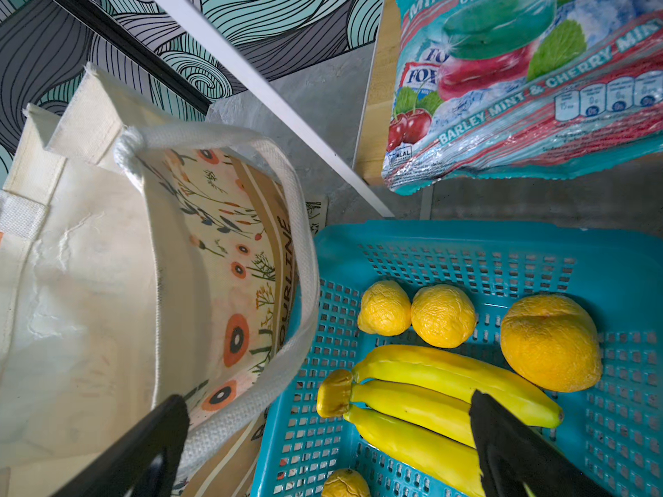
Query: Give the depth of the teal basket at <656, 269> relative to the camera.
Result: Looks like 0.159 meters.
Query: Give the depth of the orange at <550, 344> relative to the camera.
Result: Looks like 0.201 meters.
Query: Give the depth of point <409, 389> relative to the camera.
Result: Looks like 0.268 meters.
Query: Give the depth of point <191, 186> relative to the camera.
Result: Looks like 0.190 meters.
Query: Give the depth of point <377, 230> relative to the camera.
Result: Looks like 0.256 meters.
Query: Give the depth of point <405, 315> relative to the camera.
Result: Looks like 0.285 meters.
